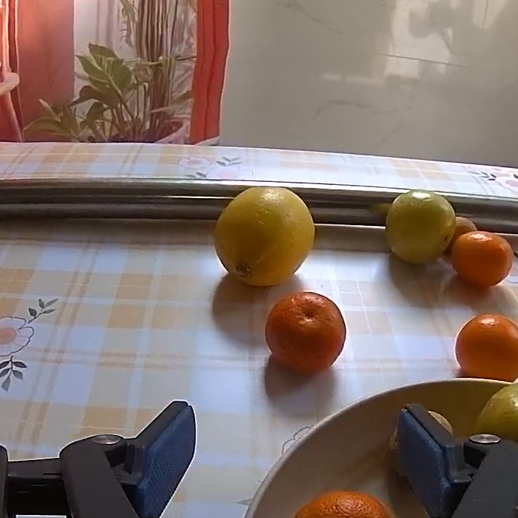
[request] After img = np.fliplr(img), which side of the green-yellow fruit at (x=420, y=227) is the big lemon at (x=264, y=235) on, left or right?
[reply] right
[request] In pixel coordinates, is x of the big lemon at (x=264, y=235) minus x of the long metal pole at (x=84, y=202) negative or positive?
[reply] positive
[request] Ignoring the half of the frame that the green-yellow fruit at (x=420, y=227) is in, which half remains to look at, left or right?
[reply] left
